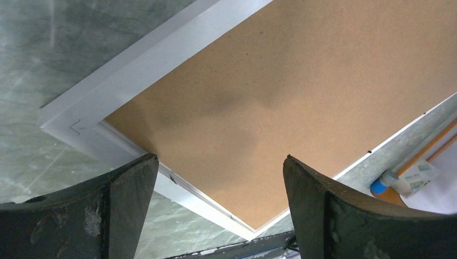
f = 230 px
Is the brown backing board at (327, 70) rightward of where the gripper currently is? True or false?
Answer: True
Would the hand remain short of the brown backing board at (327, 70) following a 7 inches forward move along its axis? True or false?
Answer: False
